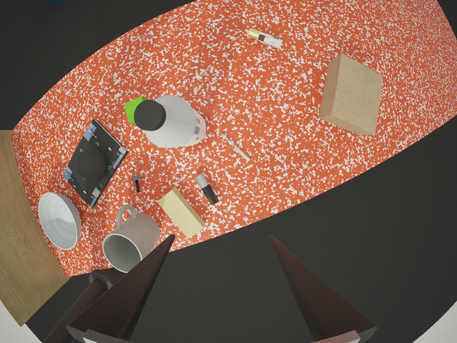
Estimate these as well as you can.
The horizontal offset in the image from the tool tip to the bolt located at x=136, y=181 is 18 centimetres left.
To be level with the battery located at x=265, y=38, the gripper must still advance 22 centimetres.
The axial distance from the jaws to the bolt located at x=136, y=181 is 24 centimetres.
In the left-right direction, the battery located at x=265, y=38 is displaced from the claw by 9 centimetres right.
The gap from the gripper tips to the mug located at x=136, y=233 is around 24 centimetres.
